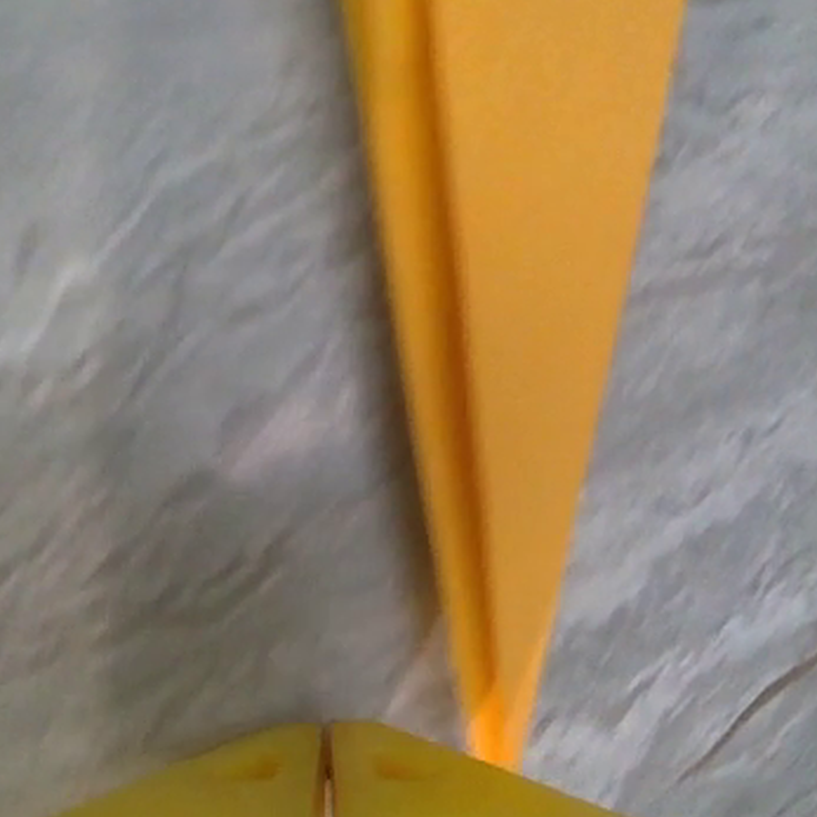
Operator: how should the end effector move to reach the paper plane at column 542, row 210, relative to itself
Answer in cm. Round it. Say it as you would aloud.
Robot: Two centimetres to the right; five centimetres up; one centimetre forward.
